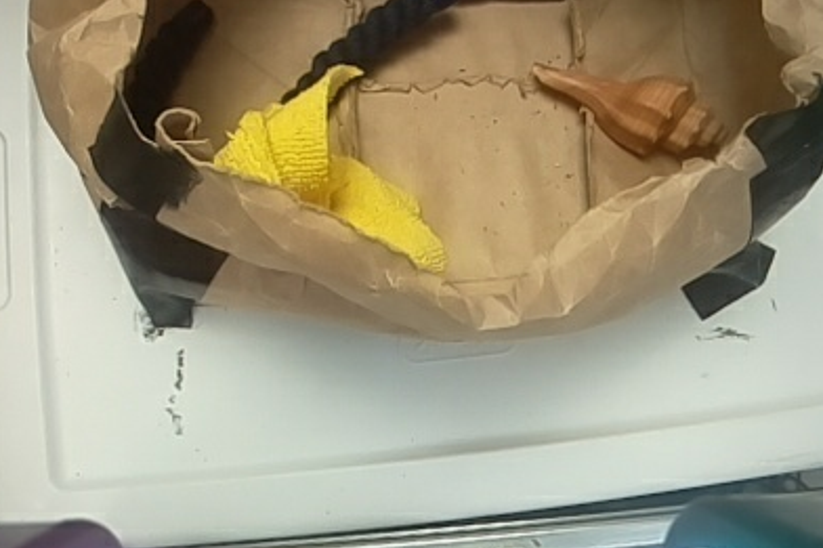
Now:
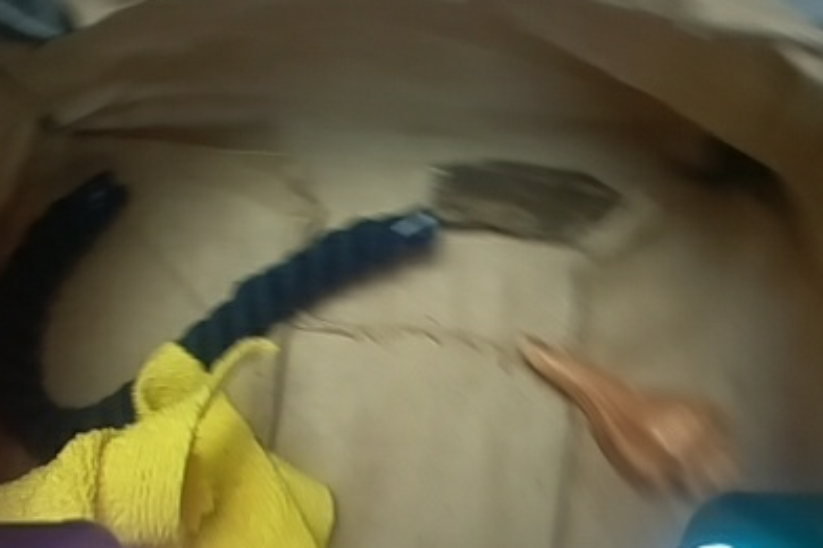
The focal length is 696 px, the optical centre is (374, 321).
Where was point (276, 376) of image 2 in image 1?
[356, 123]
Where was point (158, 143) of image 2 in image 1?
out of view
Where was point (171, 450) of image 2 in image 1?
[315, 110]
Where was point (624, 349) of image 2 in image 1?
[610, 66]
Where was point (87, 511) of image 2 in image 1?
[266, 154]
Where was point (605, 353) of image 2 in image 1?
[596, 71]
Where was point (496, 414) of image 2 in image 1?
[524, 128]
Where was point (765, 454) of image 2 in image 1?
[726, 110]
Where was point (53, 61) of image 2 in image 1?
out of view
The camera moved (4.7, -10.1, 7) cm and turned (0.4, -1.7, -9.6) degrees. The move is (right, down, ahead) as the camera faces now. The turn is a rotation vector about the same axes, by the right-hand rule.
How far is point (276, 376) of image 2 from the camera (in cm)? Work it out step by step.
Same point in image 1: (356, 123)
Lens distortion: small
Without the rotation = (356, 123) rotated by (-0.4, 1.7, 9.6) degrees = (409, 130)
Parallax in y = 130 - 376 = -246 px
Pixels from centre = 130 - 321 = -191 px
Depth = (focal length * move down - pixels from centre * move ahead) / parallax = (696 * (-10.1) - (-191) * 7) / (-246) = (-7029.6 - (-1337)) / (-246) = -5692.6 / (-246) = 23.1 cm
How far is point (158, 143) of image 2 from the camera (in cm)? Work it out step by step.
Same point in image 1: out of view, so can't triangulate
Depth ≈ 24.4 cm
